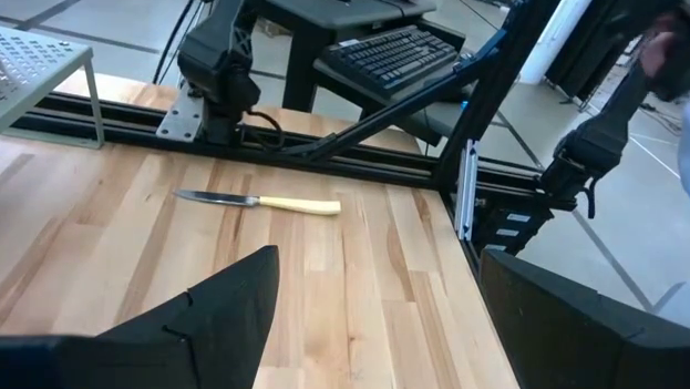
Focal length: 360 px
[request] Need depth of pixel (125, 213) from the camera. (Unit: cm) Just the number.
[reply] 41.1
[request] Taking depth into account, what's the distance between pixel (188, 48) and pixel (11, 152) in cm? Just the number.
[reply] 24.7
[request] What's the camera's distance to pixel (483, 176) in cm? Just the number.
[reply] 65.1
[request] Tell me the distance between the camera and pixel (677, 243). (Unit: cm) Just the number.
[reply] 233.6
